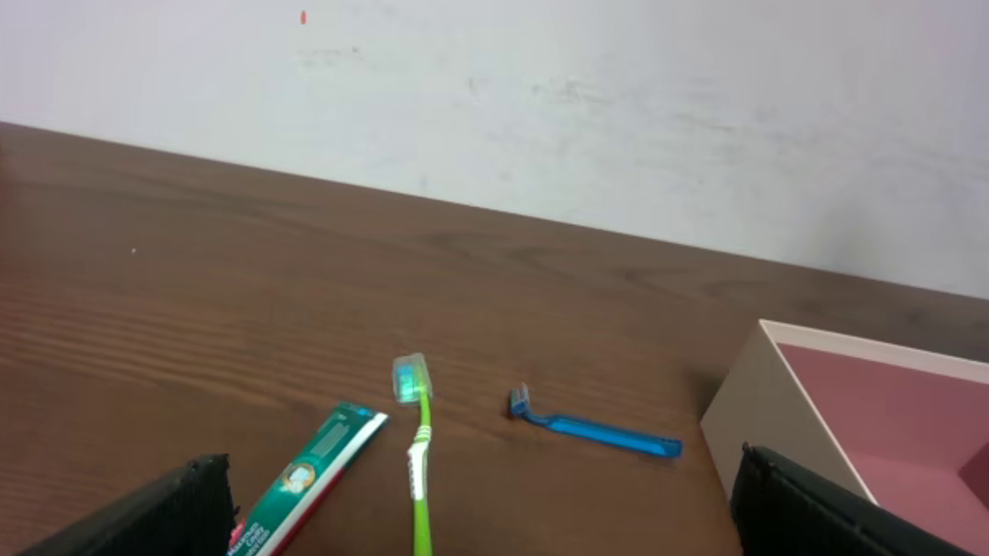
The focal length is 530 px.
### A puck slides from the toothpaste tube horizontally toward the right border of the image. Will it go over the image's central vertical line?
yes

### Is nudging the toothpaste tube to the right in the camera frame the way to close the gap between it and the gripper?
yes

